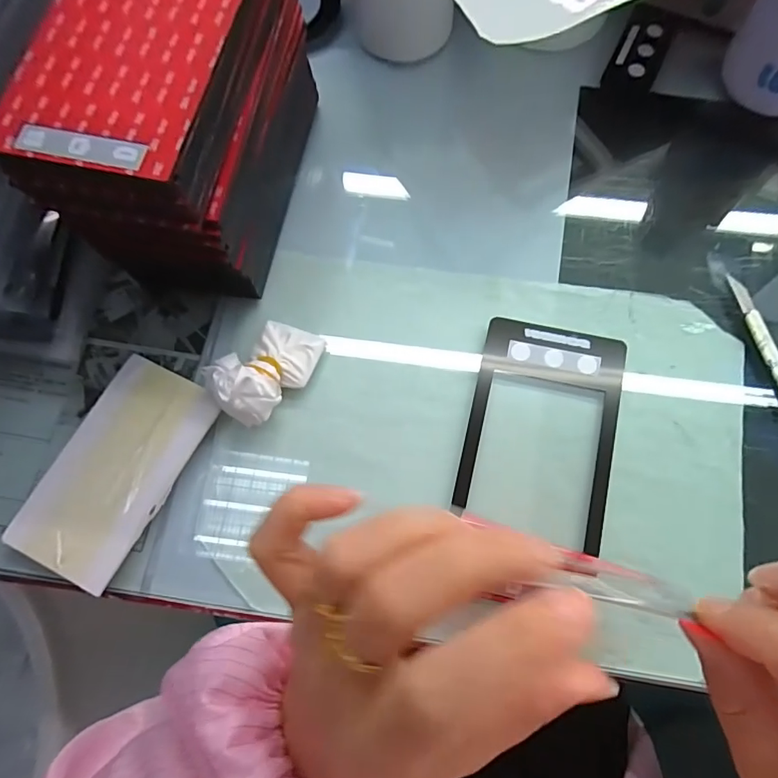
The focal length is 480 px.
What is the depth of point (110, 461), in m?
0.324
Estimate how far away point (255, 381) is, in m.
0.314
